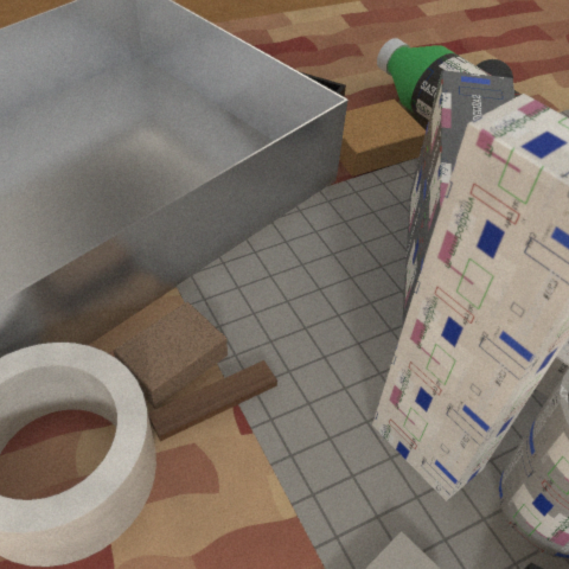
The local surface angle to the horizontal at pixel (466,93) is 0 degrees.
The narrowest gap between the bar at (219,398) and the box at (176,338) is 0.004 m.
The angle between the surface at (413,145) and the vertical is 0 degrees.
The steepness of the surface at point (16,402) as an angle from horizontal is 90 degrees.
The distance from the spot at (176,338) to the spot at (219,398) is 0.046 m.
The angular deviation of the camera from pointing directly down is 41 degrees.
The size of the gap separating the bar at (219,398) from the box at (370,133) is 0.199 m.
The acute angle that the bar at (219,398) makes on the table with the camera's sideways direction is 31 degrees.
